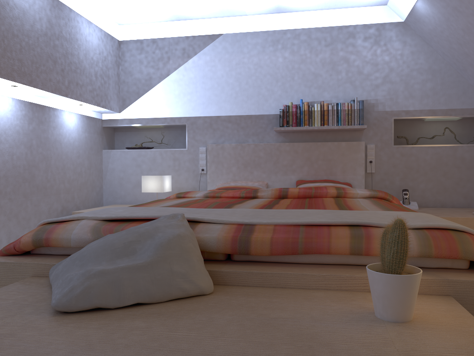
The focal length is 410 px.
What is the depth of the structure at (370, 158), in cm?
424.0
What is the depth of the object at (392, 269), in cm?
112.5
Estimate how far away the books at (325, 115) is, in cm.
420.9
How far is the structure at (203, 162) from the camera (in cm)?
456.5
